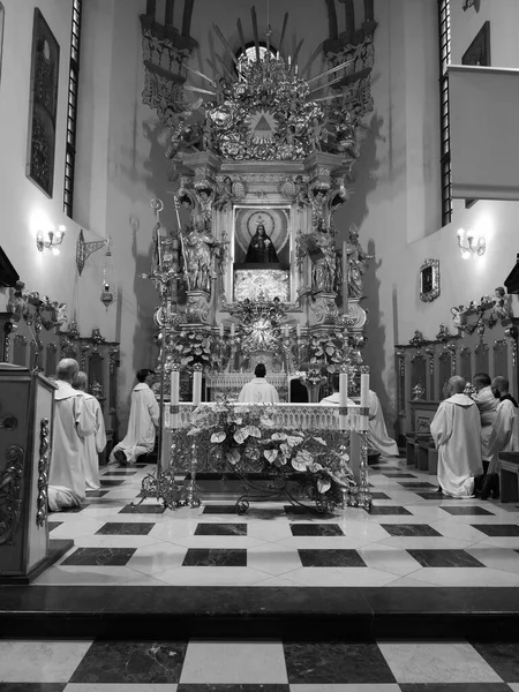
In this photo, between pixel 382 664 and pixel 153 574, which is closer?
pixel 382 664

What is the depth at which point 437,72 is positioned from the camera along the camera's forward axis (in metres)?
13.6

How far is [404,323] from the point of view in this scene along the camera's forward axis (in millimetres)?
13234

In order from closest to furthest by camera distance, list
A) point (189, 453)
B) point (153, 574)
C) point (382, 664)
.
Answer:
point (382, 664)
point (153, 574)
point (189, 453)

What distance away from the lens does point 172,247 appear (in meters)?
12.6

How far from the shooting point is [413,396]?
12344mm

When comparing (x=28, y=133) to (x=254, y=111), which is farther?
(x=254, y=111)

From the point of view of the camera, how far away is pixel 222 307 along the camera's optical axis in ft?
42.3

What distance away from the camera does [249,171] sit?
13.4m

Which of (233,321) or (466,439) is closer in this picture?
(466,439)

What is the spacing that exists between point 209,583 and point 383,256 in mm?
11448

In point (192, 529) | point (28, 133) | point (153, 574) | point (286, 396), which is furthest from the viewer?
point (286, 396)

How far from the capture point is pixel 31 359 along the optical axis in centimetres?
884

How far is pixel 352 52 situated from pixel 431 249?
6.24m

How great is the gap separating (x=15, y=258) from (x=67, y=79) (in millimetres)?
5134

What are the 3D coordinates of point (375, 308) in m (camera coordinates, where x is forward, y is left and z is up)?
(14.05, -2.82, 0.91)

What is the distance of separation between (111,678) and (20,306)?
6.56m

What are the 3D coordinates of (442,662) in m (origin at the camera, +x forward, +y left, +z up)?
(2.80, -0.89, -1.53)

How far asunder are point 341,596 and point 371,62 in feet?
46.9

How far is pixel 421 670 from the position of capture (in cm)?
271

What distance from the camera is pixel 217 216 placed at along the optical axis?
13.4 m

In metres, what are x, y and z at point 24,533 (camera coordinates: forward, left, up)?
(3.45, 1.40, -1.12)

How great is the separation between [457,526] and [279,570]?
2236 millimetres
